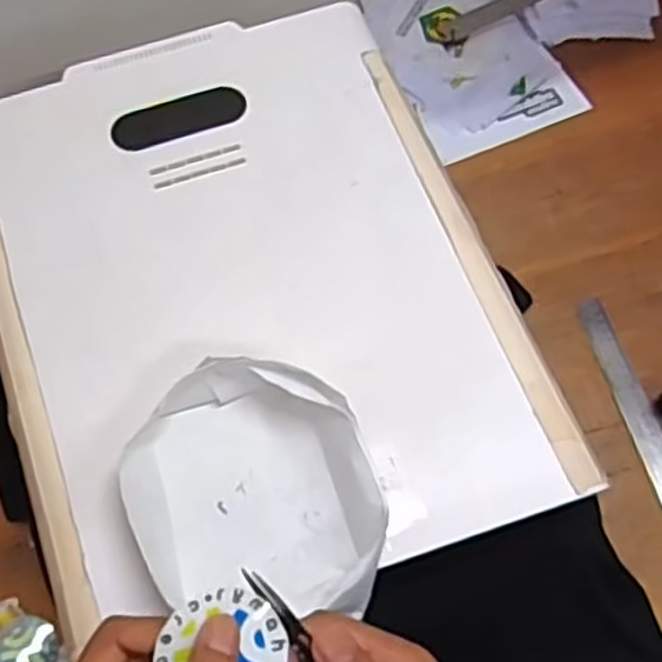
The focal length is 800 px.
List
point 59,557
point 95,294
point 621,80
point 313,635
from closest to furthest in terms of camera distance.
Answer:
point 313,635
point 59,557
point 95,294
point 621,80

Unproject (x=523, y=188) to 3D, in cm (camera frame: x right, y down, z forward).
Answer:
(20.4, -15.3, 90.2)

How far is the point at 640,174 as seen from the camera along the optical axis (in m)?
0.911

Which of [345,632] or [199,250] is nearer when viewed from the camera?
[345,632]

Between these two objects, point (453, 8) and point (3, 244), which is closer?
point (3, 244)

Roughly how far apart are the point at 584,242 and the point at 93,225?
1.638 ft

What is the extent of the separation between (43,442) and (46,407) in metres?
0.027

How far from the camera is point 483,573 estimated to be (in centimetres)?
67.9

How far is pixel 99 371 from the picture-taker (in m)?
0.610

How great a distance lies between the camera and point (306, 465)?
581 mm

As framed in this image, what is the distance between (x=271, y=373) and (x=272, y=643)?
0.243m

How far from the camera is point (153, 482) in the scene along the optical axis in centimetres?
56.8

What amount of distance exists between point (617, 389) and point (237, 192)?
0.415m

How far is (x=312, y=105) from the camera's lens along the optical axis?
0.718 meters

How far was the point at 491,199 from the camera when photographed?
89.0 centimetres

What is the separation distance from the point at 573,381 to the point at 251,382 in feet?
1.217

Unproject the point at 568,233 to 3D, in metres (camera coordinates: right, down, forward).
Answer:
(0.243, -0.099, 0.871)

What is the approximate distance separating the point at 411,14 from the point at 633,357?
49.0cm

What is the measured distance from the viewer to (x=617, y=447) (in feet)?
2.582

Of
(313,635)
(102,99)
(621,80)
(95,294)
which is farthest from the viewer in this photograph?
(621,80)

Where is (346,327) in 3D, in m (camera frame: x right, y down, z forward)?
(0.011, -0.002, 0.634)

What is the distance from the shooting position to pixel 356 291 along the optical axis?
2.115 feet
